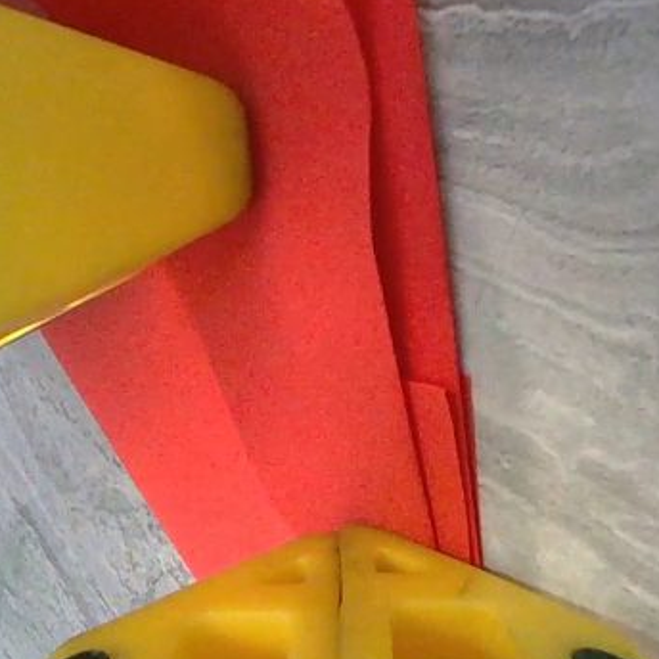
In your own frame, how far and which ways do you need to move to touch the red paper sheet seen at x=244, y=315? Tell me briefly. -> About 13 millimetres left, 27 millimetres up and 16 millimetres forward.
